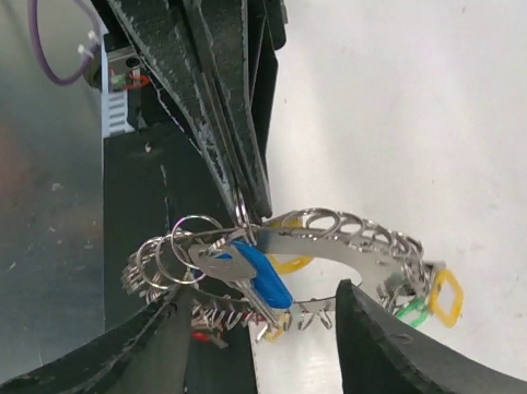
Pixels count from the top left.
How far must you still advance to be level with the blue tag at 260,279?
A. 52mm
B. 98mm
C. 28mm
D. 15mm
D
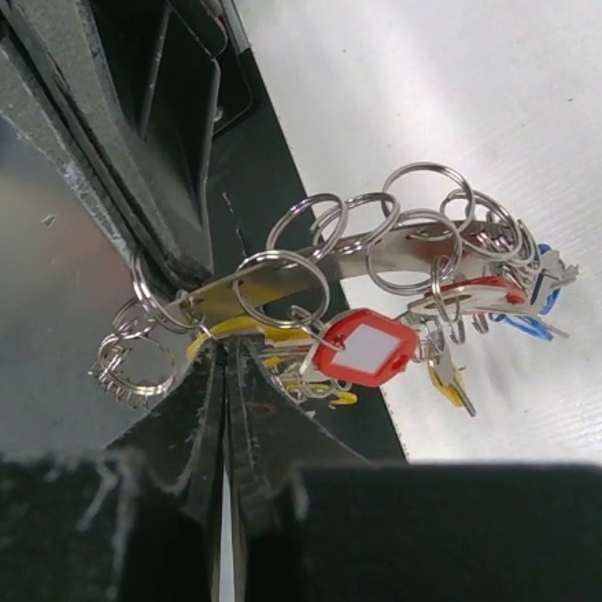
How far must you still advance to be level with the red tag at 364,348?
8mm
